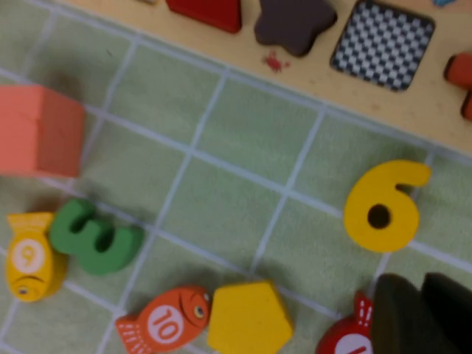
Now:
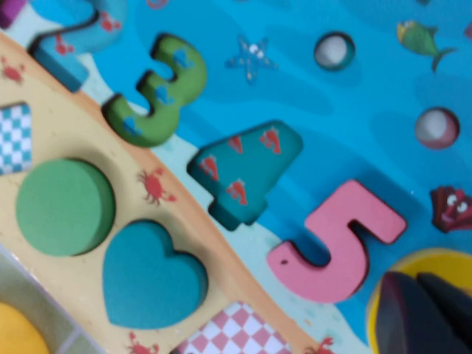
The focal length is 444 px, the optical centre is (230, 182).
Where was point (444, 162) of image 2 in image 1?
out of view
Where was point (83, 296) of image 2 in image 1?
out of view
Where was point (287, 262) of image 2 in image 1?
out of view
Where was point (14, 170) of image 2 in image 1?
out of view
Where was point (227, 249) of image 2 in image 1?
out of view
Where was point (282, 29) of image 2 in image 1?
out of view
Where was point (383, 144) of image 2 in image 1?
out of view
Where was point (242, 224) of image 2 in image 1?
out of view
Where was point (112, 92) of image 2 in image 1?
out of view
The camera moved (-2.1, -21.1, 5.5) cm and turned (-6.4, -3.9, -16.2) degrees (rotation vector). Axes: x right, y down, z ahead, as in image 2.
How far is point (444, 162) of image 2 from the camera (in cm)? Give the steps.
Match in image 1: out of view, so can't triangulate
Estimated depth ≈ 13.2 cm
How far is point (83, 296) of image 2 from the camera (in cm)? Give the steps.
Match in image 1: out of view, so can't triangulate
Estimated depth ≈ 15.7 cm
